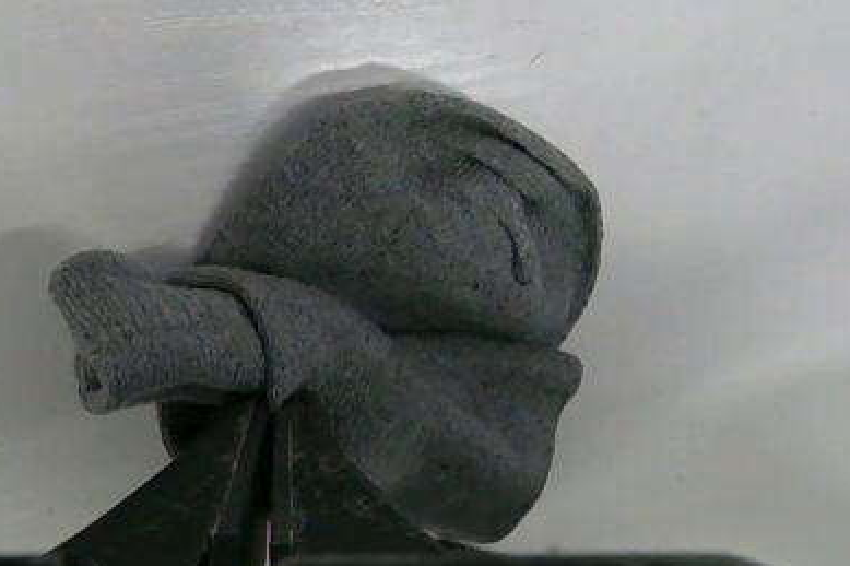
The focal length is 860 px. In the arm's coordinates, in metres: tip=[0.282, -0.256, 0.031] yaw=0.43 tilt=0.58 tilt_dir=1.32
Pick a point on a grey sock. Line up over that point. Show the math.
Grey sock: at (400, 274)
Where the gripper would land: (236, 349)
Error right in the image ≈ 0.028 m
Error up in the image ≈ 0.017 m
Image right, in the arm's axes = (cos(yaw), sin(yaw)) = (cos(0.43), sin(0.43)) = (0.909, 0.417)
Image up, in the arm's axes = (-sin(yaw), cos(yaw)) = (-0.417, 0.909)
Move = error right · image right + error up · image up = 0.028 · (0.909, 0.417) + 0.017 · (-0.417, 0.909) = (0.018, 0.027) m
Goal = tip + move = (0.282, -0.256) + (0.018, 0.027) = (0.300, -0.229) m
Distance to move = √(0.018² + 0.027²) = 0.032 m
Lined up before the move (within 0.02 m)? 0.032 ≥ 0.02, so no
